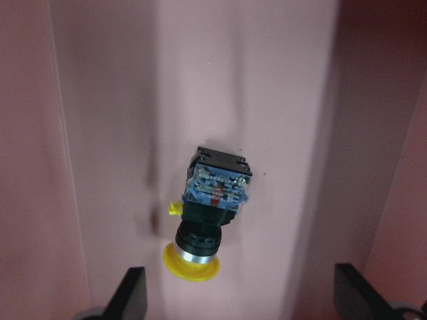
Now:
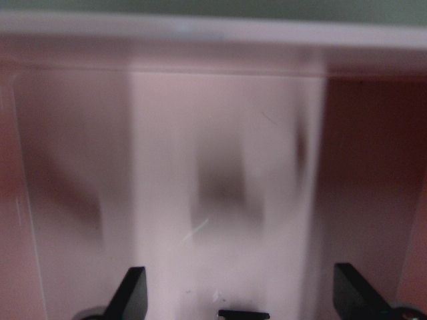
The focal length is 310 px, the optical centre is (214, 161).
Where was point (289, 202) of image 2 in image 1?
[309, 45]
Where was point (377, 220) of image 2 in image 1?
[393, 69]
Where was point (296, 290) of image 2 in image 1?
[309, 142]
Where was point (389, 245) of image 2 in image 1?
[402, 97]
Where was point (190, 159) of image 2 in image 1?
out of view
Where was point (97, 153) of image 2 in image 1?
out of view
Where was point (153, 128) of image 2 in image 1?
out of view
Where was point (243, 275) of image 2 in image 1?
[259, 124]
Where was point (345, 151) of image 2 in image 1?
out of view
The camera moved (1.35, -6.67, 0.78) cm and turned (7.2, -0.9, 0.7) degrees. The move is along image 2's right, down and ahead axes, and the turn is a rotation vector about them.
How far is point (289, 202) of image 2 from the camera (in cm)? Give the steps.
Same point in image 1: (309, 45)
Lens distortion: small
Without the rotation = (309, 45) rotated by (-7.2, 0.9, -0.7) degrees = (309, 86)
Shift in y = 86 − 202 = -116 px
Pixels from centre = 86 − 161 = -75 px
Depth = (focal length × move down − pixels from centre × move ahead) / shift = (310 × (-6.67) − (-75) × 0.78) / (-116) = (-2067.7 − (-58.5)) / (-116) = -2009.2 / (-116) = 17.3 cm
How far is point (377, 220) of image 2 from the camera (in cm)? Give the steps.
Same point in image 1: (393, 69)
Lens distortion: small
Without the rotation = (393, 69) rotated by (-7.2, 0.9, -0.7) degrees = (393, 107)
Shift in y = 107 − 220 = -113 px
Pixels from centre = 107 − 161 = -54 px
Depth = (focal length × move down − pixels from centre × move ahead) / shift = (310 × (-6.67) − (-54) × 0.78) / (-113) = (-2067.7 − (-42.12)) / (-113) = -2025.58 / (-113) = 17.9 cm
